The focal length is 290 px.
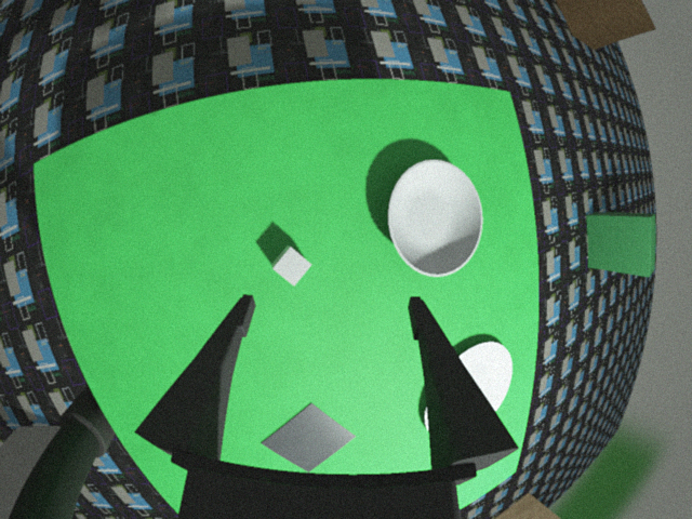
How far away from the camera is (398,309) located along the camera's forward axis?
15.32 inches

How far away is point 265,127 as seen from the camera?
0.311 metres

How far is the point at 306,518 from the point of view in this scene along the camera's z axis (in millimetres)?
60

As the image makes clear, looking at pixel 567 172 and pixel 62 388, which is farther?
pixel 567 172

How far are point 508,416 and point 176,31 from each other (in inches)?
61.73

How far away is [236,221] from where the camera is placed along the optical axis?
0.314 meters

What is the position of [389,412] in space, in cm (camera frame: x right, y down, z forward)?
(6.9, 24.1, 40.7)

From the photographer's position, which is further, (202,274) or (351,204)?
(351,204)

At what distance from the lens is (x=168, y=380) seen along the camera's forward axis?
303mm

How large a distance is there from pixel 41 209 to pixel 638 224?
233.9 cm

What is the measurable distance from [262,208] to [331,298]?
139mm

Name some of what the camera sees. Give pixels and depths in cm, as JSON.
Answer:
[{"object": "tile", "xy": [308, 438], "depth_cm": 36.9}, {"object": "bowl", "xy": [435, 217], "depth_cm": 38.7}, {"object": "cube", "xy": [291, 265], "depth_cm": 30.8}]

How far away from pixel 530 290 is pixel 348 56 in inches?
39.23

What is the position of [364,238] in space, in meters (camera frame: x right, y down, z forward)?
(0.024, -0.027, 0.363)

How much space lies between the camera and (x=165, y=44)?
699 mm

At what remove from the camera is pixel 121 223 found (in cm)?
27.0

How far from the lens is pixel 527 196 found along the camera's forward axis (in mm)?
451

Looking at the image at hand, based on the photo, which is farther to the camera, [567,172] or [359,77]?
[567,172]
